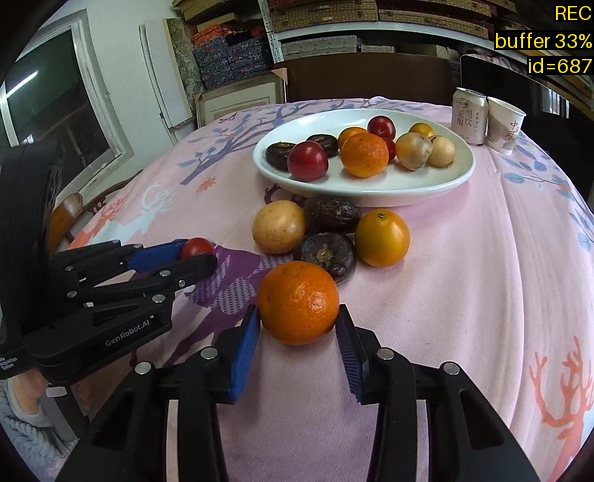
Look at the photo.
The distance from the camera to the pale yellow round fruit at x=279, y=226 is 161 millimeters.
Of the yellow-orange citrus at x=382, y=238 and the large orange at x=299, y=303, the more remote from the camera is the yellow-orange citrus.
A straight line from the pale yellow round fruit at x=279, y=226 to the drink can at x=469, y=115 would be 348 millimeters long.
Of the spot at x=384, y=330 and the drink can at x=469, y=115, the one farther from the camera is the drink can at x=469, y=115.
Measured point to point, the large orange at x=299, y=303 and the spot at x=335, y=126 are 314 millimeters apart.
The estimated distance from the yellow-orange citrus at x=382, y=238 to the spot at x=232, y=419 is 140 millimeters.
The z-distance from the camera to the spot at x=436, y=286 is 133 millimeters.
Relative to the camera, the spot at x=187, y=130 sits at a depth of 1260 millimeters.
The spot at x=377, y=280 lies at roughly 147 millimeters from the camera.
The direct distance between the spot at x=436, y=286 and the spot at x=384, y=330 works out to 48 millimeters.
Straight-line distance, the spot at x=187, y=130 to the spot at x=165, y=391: 1648 millimeters.
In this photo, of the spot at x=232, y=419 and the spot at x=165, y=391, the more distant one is the spot at x=232, y=419.
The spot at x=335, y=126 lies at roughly 317 millimeters from the camera.
